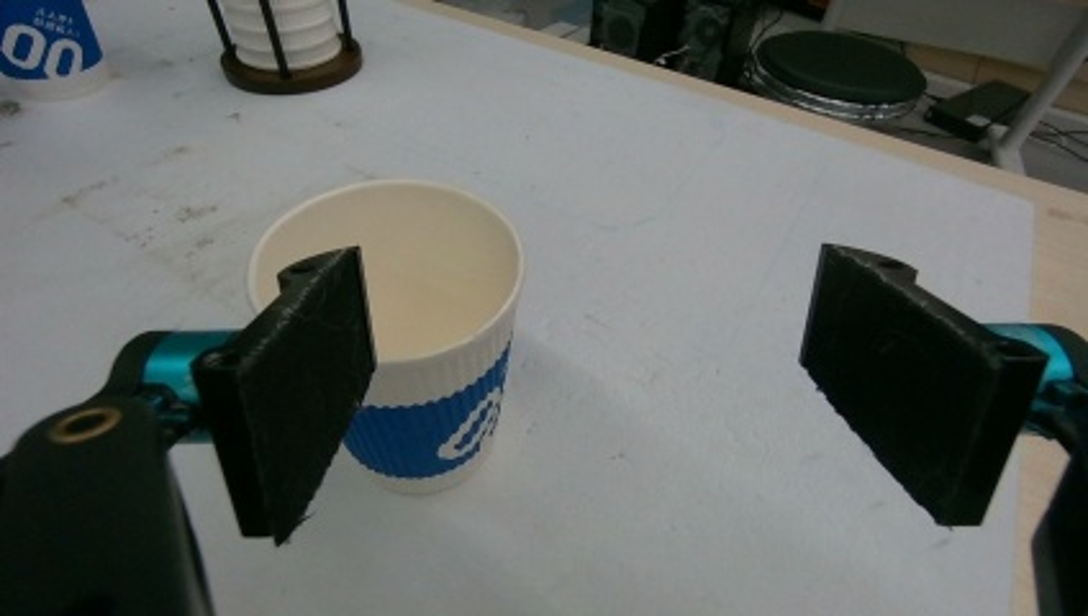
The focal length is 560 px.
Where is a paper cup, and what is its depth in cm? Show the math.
Location: (437, 239)
Opposite edges: (334, 192), (492, 432)
Apparent span = sqrt((492 - 334)^2 + (432 - 192)^2) = 287 px
True span: about 9.7 cm
Depth = focal length * true span / apparent span = 560 * 9.7 / 287 = 18.9 cm
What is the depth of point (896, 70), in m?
1.050
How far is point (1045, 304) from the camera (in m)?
0.293
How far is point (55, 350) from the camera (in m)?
0.243
